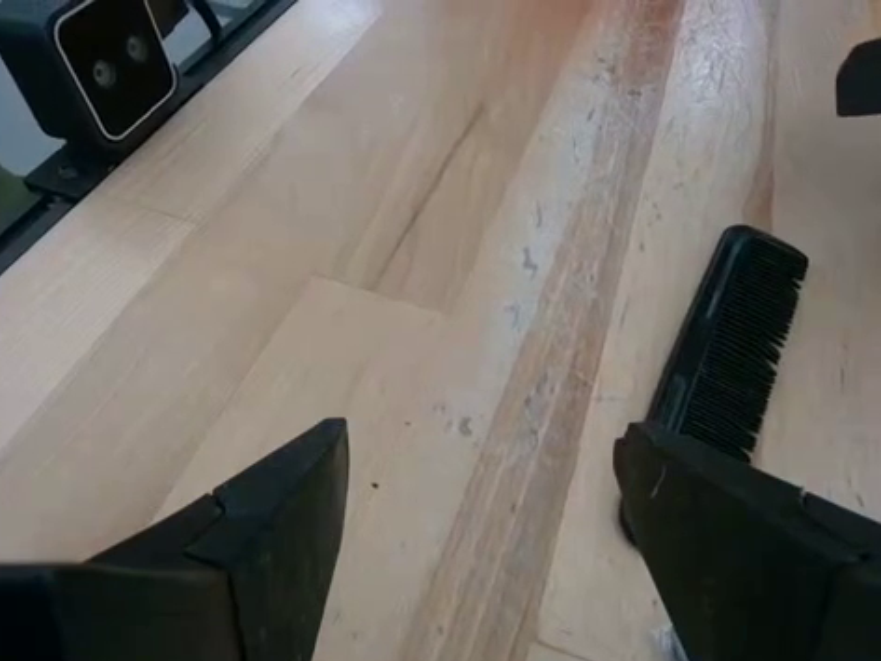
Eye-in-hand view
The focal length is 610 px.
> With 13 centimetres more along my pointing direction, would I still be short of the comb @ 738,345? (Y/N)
N.
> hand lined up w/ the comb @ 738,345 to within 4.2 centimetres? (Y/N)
N.
